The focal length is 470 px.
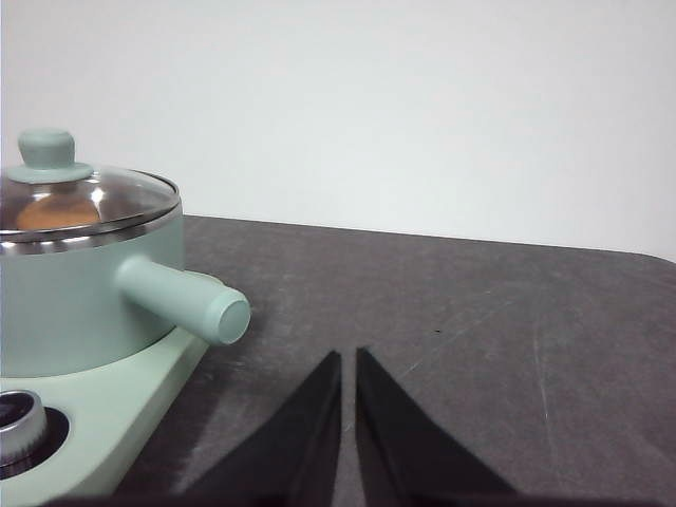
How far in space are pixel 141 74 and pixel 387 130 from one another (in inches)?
14.46

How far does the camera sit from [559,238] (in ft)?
2.42

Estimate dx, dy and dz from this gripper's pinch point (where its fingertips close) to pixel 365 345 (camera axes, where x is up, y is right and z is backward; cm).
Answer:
(-5.8, 1.7, -32.2)

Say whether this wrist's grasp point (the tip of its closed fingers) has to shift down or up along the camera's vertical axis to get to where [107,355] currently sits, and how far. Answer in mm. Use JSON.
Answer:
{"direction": "down", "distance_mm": 35}

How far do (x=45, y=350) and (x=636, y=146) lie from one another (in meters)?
0.74

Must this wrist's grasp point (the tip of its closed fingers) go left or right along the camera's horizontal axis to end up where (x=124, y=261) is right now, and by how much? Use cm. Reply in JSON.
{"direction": "left", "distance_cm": 13.5}

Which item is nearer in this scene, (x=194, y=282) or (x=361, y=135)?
(x=194, y=282)

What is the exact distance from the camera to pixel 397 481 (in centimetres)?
7.0

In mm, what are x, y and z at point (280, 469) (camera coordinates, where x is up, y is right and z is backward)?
(-33, -10, -71)

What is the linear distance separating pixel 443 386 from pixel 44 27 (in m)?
0.73

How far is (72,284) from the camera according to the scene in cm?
27.4

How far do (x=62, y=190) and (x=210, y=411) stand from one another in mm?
180

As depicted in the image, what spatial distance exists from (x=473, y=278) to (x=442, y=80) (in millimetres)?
281

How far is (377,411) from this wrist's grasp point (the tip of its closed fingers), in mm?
35

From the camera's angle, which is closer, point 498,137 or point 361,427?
point 361,427

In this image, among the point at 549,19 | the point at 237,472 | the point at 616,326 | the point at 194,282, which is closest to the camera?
the point at 237,472

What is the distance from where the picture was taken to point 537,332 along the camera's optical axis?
1.614 ft

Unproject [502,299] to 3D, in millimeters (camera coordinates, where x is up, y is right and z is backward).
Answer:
(-56, 182, -557)

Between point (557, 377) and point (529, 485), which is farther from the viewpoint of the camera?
point (557, 377)

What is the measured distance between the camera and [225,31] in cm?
66.6

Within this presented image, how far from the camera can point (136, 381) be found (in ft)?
0.95

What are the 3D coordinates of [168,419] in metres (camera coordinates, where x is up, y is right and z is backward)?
(-0.119, -0.126, -0.339)

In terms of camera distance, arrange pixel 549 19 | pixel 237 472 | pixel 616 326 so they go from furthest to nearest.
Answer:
pixel 549 19 > pixel 616 326 > pixel 237 472

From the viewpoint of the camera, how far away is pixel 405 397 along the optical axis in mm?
95

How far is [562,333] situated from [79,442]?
17.20 inches

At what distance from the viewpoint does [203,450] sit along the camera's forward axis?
31.5 centimetres

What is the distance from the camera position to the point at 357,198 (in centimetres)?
74.2
